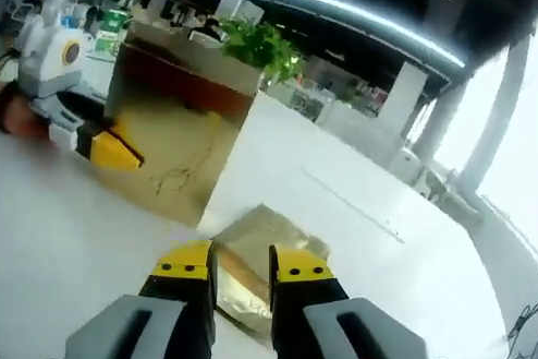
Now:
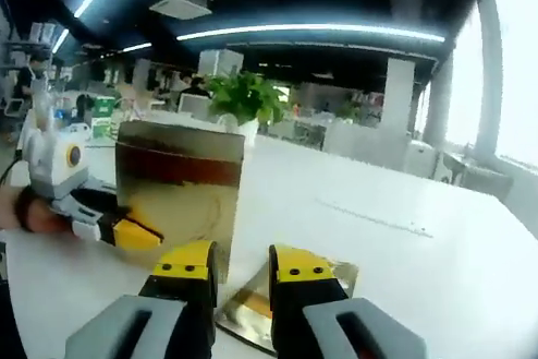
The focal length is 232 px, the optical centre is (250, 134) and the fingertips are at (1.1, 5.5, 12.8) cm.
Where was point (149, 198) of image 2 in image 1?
[140, 114]
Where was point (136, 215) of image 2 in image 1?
[121, 130]
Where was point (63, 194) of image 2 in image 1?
[48, 93]
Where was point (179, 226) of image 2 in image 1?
[164, 152]
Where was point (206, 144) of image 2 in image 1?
[218, 67]
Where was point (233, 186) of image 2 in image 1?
[235, 123]
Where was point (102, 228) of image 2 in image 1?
[81, 137]
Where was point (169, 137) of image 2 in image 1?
[181, 49]
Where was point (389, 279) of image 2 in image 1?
[357, 270]
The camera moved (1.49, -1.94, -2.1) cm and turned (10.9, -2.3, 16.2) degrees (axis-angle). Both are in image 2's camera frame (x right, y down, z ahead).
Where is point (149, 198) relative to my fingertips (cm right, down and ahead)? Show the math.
In image 1: (140, 114)
Lens distortion: too large to triangulate
Estimated depth ≈ 20.1 cm
Right of the camera ≈ -9.7 cm
Down from the camera ≈ 6.1 cm
Offset = (right, down, depth) - fingertips = (-9.7, 6.1, 20.1) - (1.1, 5.5, 12.8) = (-10.8, 0.6, 7.3) cm
Is that point where the fingertips would close? no
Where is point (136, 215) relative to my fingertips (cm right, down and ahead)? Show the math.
In image 1: (121, 130)
Lens distortion: too large to triangulate
Estimated depth ≈ 20.5 cm
Right of the camera ≈ -11.6 cm
Down from the camera ≈ 8.3 cm
Offset = (right, down, depth) - fingertips = (-11.6, 8.3, 20.5) - (1.1, 5.5, 12.8) = (-12.7, 2.8, 7.7) cm
Is that point where the fingertips would close? no
